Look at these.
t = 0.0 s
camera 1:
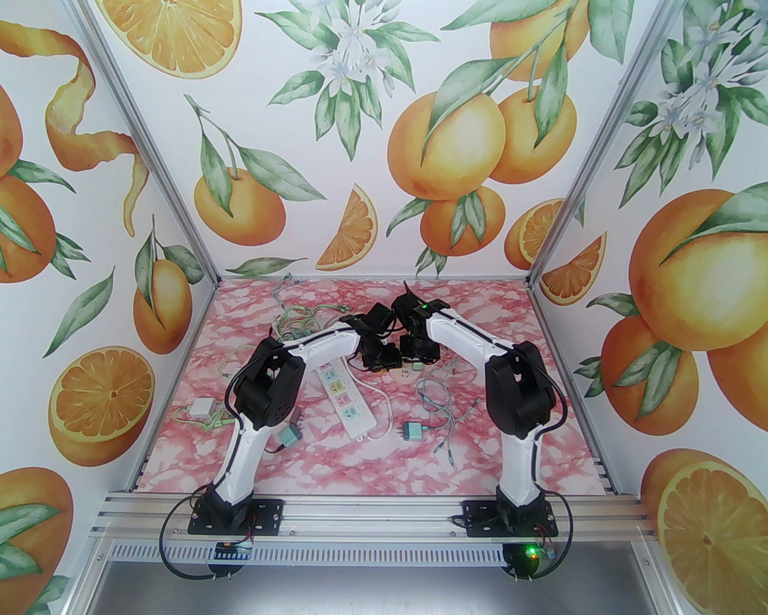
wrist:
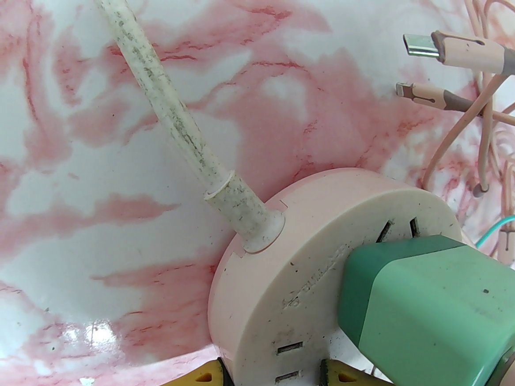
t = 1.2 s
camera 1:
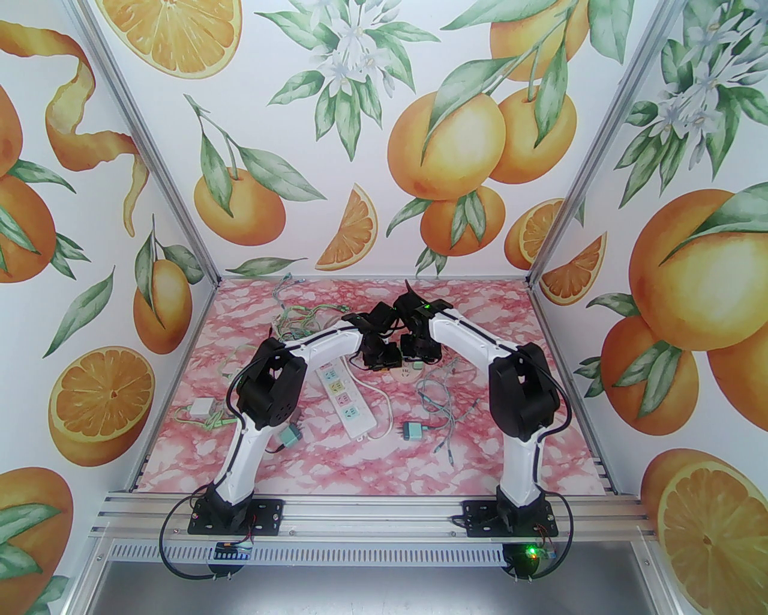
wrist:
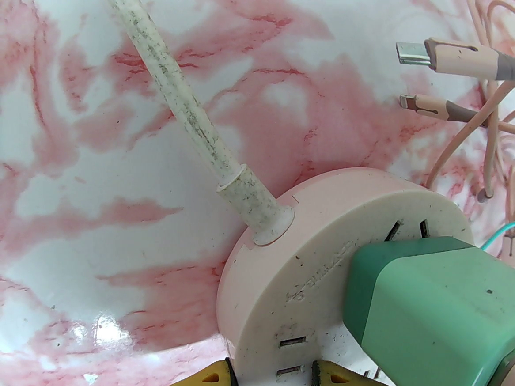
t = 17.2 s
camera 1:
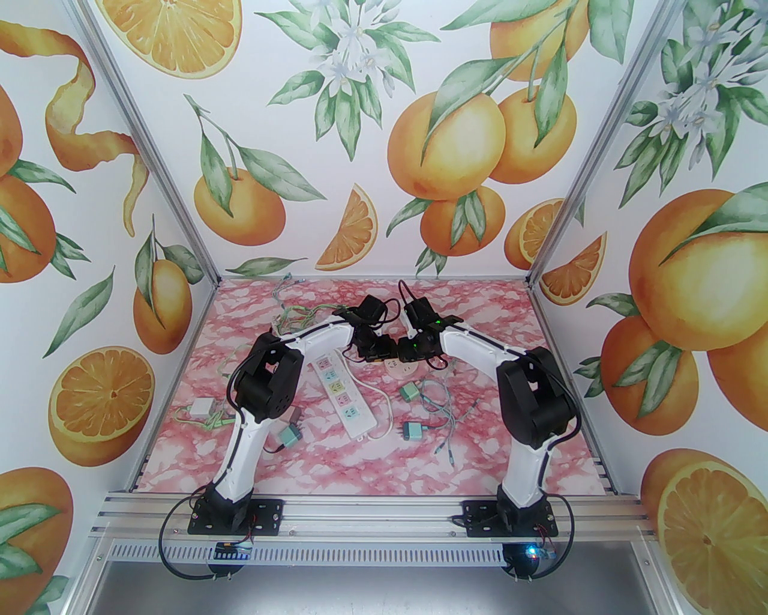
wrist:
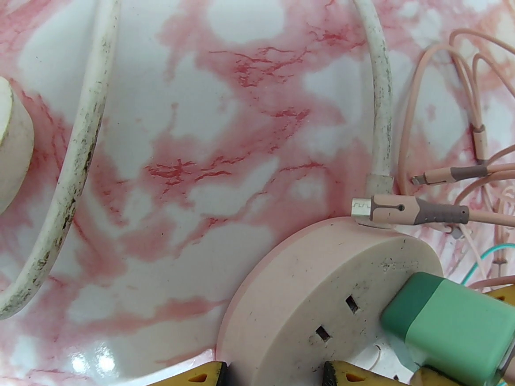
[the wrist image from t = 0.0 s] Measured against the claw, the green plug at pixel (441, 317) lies right.
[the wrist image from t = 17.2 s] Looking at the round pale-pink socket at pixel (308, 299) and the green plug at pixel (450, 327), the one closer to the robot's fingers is the round pale-pink socket.
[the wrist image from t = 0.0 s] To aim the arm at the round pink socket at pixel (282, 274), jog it 7 millimetres to the right and 41 millimetres up.
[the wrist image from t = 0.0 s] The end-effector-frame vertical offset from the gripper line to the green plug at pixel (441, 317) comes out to 45 millimetres up.
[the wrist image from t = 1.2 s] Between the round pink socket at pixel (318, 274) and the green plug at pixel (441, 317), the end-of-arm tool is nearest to the round pink socket.
